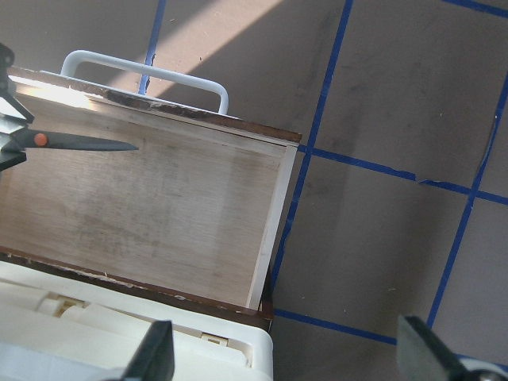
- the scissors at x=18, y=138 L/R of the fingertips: left
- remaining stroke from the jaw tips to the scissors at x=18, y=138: 14.2 centimeters
